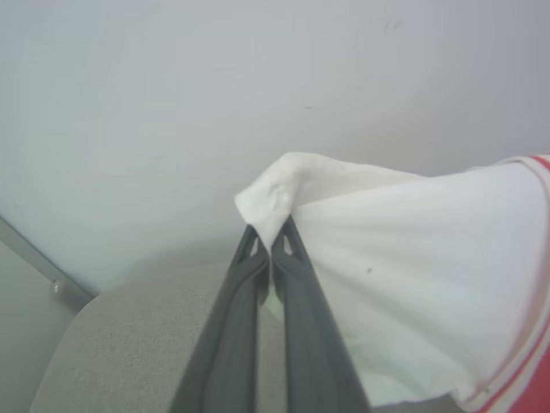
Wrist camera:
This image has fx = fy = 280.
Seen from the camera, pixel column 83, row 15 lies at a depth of 0.326 m.
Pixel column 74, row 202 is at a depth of 0.523 m.
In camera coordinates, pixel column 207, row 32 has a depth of 0.340 m.
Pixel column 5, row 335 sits 0.458 m from the camera.
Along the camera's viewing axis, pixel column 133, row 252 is 0.589 m out.
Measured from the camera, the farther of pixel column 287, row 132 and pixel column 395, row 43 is pixel column 287, row 132.
